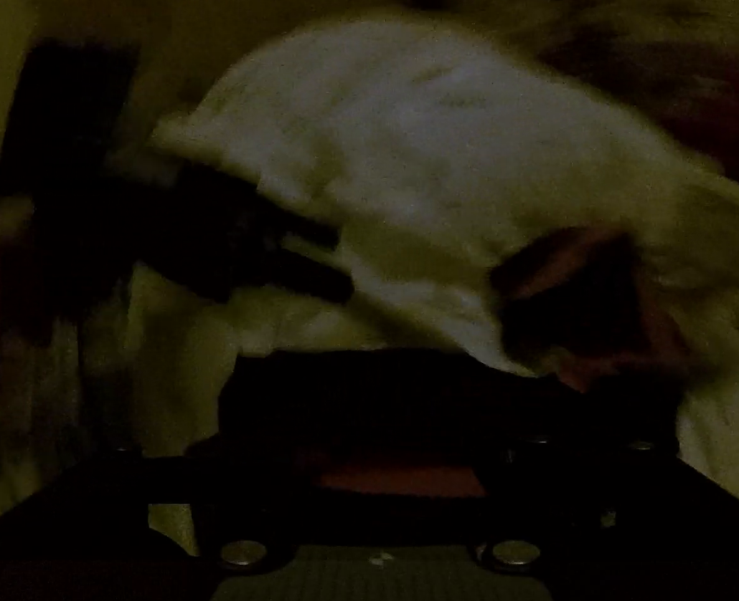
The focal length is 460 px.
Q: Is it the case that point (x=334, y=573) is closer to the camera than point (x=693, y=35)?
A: Yes
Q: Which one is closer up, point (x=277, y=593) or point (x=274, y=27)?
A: Point (x=277, y=593)
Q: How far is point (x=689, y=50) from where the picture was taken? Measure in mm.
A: ~333 mm
